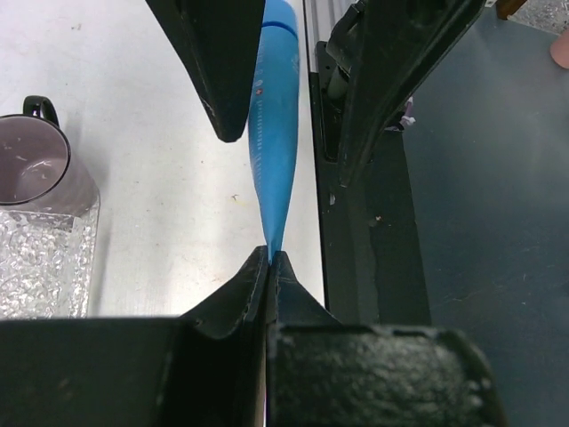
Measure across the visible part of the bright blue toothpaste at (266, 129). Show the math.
Physical span ≈ 2.2 cm
Edge pixels: (248, 129), (297, 130)
Apparent span = √((297 - 248)² + (130 - 129)²) = 49 px
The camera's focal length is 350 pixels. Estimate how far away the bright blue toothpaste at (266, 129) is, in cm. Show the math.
Distance from the camera = focal length · physical span / apparent span = 350 · 2.2 / 49 = 15.7 cm
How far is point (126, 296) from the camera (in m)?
0.372
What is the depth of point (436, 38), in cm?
8.2
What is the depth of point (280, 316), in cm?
7.8
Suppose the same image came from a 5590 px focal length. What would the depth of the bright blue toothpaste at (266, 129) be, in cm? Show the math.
Distance from the camera = focal length · physical span / apparent span = 5590 · 2.2 / 49 = 251.0 cm
